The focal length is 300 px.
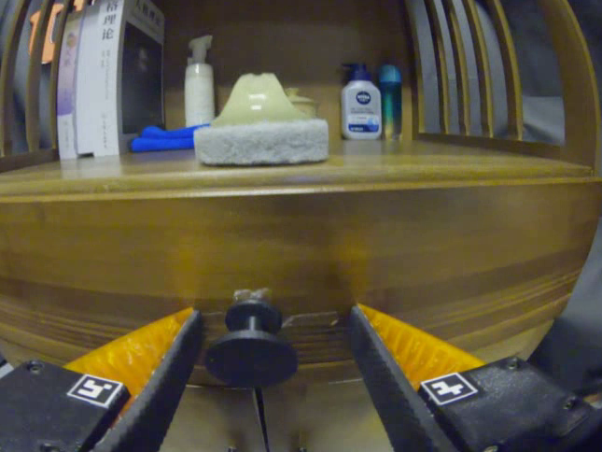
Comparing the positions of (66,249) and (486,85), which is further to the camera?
(486,85)

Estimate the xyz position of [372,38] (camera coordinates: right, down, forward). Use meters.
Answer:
(0.131, -0.357, 0.403)

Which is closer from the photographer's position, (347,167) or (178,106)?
(347,167)

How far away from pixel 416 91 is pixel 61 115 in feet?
1.75

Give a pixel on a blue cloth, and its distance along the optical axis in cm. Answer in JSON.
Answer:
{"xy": [166, 138], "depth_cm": 29.7}

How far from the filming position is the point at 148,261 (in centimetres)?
12.2

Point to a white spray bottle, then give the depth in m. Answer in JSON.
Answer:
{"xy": [199, 85], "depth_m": 0.362}

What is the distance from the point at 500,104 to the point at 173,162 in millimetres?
337

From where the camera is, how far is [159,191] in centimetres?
11.6

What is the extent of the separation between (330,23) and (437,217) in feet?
1.50

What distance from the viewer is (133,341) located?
100 millimetres

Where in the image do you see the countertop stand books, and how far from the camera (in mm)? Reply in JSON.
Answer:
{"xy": [110, 71], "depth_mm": 242}

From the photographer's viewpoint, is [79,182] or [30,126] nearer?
[79,182]

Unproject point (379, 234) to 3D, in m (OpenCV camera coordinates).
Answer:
(0.034, 0.005, 0.129)

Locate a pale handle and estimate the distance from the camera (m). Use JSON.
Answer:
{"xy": [259, 103], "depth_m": 0.136}

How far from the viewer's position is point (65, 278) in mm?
121

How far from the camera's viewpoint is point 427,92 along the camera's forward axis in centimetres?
40.7

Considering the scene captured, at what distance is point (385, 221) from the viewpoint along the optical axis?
0.13 m

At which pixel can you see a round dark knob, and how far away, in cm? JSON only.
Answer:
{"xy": [251, 346], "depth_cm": 10.3}

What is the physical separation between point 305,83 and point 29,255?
44.9 centimetres

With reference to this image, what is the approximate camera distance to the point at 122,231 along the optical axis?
0.12 m

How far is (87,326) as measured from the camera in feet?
0.44
